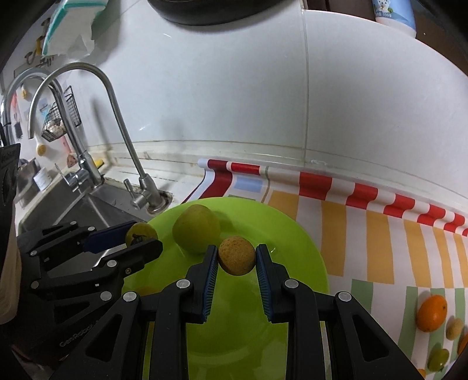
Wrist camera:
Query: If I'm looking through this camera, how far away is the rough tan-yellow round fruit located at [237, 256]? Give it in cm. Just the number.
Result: 10.9
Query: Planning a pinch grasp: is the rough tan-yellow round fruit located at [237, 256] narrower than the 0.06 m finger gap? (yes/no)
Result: yes
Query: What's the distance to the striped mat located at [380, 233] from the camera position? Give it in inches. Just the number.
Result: 6.8
